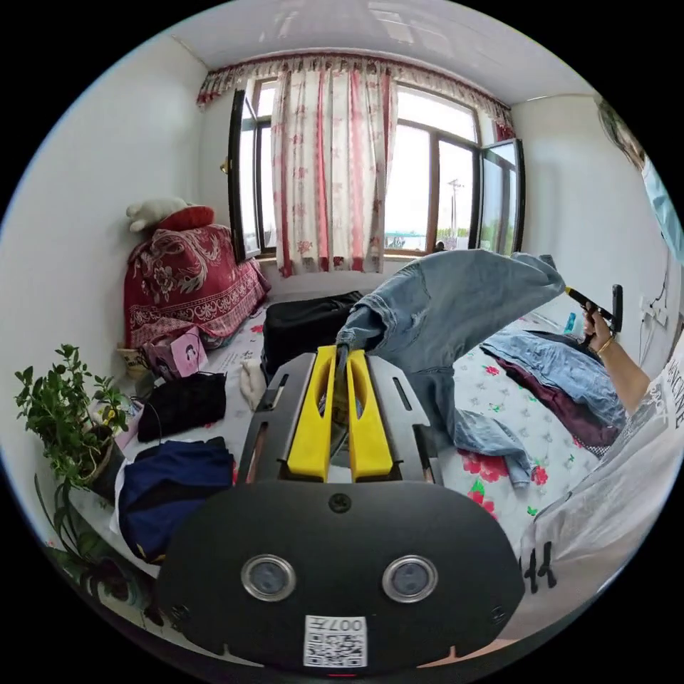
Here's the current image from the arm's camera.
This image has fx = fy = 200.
the spot at (252, 333) z distance from camera - 4.1 ft.
camera range to the spot at (323, 211) - 5.0 ft.
the spot at (252, 333) → the spot at (331, 246) length - 3.3 ft.
distance from the spot at (249, 340) to the spot at (323, 211) - 4.2 ft.
shallower of the spot at (249, 340) and the spot at (309, 210) - The spot at (249, 340).
closer to viewer the spot at (382, 451) vs the spot at (331, 246) - The spot at (382, 451).
the spot at (188, 252) z-depth - 2.7 ft.
the spot at (382, 451) to the spot at (188, 252) straight line - 4.2 ft.
